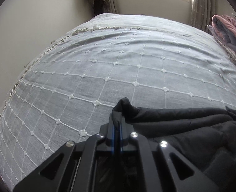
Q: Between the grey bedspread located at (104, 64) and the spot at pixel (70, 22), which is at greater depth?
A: The spot at pixel (70, 22) is the more distant one.
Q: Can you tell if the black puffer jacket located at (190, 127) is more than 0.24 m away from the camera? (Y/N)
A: N
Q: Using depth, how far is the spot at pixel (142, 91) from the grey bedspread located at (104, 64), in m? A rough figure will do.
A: That's roughly 0.14 m.
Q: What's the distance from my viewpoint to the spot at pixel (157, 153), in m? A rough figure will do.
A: It's roughly 0.06 m from the lens.
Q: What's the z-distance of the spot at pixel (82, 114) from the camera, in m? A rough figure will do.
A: Around 0.18 m.
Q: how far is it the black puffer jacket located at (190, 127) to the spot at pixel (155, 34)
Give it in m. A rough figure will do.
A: Looks like 0.44 m.
